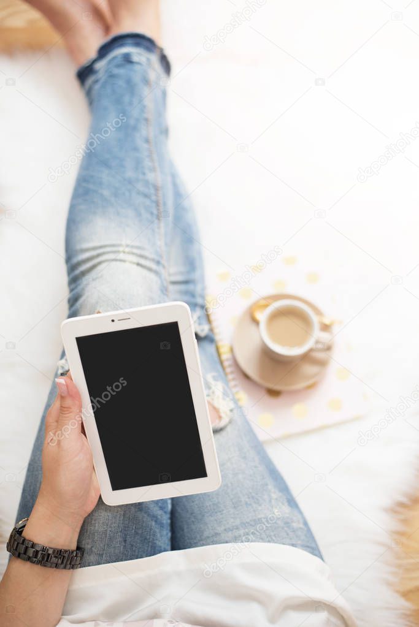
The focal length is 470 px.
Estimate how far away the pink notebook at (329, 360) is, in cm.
86.4
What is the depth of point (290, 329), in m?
0.788
